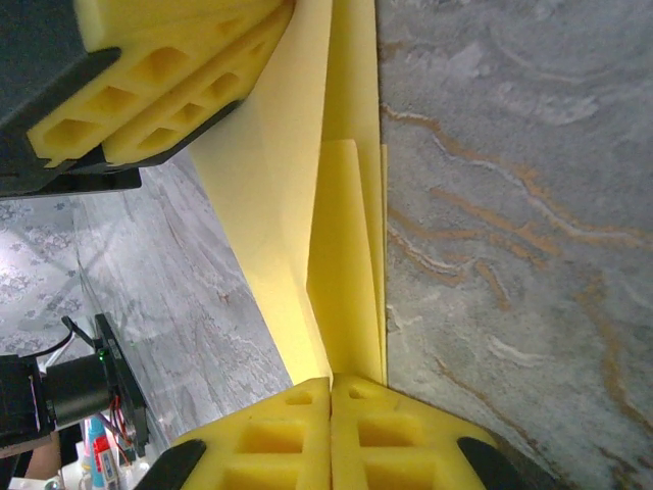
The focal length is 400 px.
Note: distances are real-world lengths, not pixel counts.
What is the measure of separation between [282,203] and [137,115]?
40 mm

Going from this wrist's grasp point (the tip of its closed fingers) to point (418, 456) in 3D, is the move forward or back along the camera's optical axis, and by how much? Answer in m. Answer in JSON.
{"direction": "back", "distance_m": 0.034}

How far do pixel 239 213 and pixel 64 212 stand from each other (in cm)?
64.4

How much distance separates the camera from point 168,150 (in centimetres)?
11.7

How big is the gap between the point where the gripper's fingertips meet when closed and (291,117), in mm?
67

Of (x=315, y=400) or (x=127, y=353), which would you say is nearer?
(x=315, y=400)

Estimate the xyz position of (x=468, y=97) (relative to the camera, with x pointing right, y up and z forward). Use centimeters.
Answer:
(2.2, 2.3, 6.1)

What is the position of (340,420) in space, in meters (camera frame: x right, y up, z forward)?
(0.002, -0.031, 0.070)

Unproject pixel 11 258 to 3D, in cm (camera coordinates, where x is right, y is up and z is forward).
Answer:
(-48.9, -2.1, 61.0)

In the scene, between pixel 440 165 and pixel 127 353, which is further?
pixel 127 353

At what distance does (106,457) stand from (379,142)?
86.5 centimetres

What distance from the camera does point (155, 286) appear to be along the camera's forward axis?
0.810ft

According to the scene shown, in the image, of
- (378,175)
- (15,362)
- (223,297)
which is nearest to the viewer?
(378,175)

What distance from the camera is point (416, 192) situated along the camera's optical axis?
0.072m

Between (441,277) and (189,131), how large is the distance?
3.18 inches

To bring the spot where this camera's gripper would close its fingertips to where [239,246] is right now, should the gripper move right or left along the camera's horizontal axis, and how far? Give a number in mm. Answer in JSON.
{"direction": "left", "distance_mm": 31}

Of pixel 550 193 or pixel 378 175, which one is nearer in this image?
pixel 550 193

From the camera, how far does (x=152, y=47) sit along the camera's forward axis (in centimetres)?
6.9

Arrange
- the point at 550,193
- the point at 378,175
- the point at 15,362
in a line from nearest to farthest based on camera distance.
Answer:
the point at 550,193 → the point at 378,175 → the point at 15,362

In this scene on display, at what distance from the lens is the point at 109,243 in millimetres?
364

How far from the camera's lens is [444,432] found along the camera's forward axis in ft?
0.214

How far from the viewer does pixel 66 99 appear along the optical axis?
0.228 ft

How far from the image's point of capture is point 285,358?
0.399 feet

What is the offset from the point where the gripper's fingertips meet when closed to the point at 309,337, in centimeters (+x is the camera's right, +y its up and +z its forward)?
(-0.6, 1.1, 1.3)

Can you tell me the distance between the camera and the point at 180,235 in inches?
7.44

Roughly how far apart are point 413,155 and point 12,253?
73.7 centimetres

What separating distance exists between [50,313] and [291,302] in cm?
72.7
